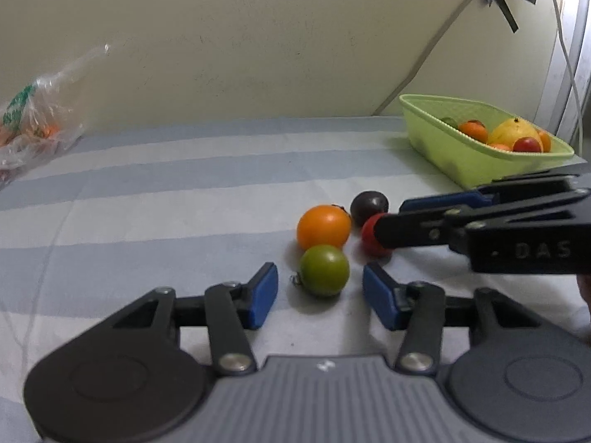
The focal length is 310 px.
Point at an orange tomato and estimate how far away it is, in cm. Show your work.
Location: (323, 225)
Edges: (296, 228), (350, 225)
Apparent span = sqrt((350 - 296)^2 + (228 - 225)^2) = 54 px
Real span ≈ 3.2 cm
Distance from the camera = focal length * real span / apparent span = 310 * 3.2 / 54 = 18.4 cm
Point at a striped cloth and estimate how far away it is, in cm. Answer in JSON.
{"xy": [188, 208], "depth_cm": 21.2}
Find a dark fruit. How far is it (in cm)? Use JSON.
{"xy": [370, 202], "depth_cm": 20.1}
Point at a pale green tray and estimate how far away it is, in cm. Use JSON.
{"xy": [468, 162], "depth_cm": 24.6}
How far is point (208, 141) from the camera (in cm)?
31.7
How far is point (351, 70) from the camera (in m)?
0.41
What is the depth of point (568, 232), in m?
0.08
